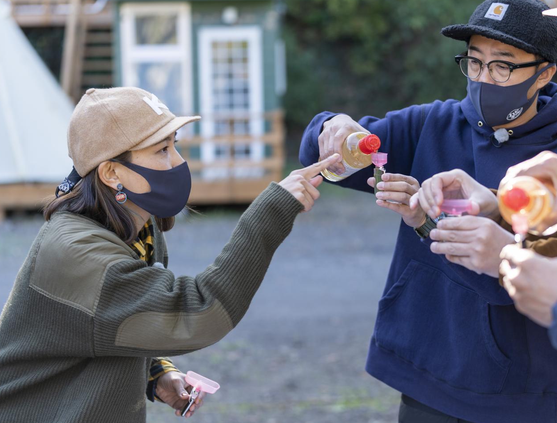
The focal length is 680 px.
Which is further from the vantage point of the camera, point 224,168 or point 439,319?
point 224,168

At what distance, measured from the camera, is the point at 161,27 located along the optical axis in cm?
1505

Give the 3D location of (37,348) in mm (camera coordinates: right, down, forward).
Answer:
(-790, 447, 2231)

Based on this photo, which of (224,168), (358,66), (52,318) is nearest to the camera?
(52,318)

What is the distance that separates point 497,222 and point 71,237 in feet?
4.45

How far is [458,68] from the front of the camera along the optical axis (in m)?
20.3

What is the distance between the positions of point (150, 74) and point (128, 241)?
13.3m

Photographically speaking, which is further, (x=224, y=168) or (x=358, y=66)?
(x=358, y=66)

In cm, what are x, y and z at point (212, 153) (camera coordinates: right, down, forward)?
(-145, -128, 1512)

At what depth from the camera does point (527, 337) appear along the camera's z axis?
2.40 metres

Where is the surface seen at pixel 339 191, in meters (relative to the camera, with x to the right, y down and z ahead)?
(1.52, -0.49, 17.05)

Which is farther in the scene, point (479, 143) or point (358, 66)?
point (358, 66)

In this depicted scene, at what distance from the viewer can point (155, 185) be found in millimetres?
2474

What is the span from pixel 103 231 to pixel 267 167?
1163 centimetres

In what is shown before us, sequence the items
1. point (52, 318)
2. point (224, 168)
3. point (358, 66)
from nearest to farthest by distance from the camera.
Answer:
point (52, 318), point (224, 168), point (358, 66)

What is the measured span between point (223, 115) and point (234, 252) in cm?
1237

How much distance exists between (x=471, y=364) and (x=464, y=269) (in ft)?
1.47

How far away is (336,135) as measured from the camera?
8.66ft

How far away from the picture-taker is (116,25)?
15014 mm

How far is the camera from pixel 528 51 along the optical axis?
2.45 meters

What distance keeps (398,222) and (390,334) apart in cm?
1033

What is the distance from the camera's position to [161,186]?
2.48 m

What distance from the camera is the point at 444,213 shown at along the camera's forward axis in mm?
2160
